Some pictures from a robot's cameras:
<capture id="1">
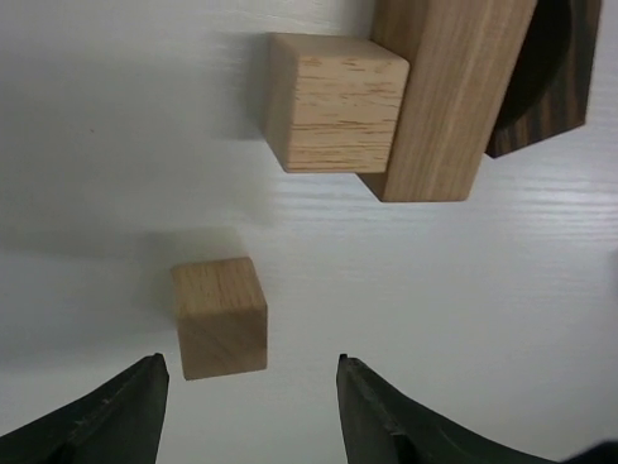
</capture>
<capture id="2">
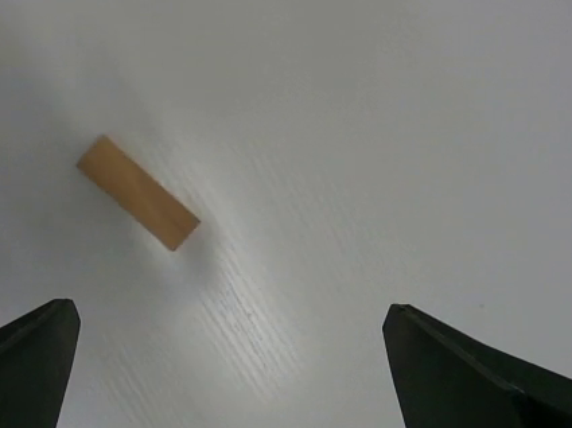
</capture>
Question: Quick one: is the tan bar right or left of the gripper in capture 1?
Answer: Right.

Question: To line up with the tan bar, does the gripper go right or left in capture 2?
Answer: Left.

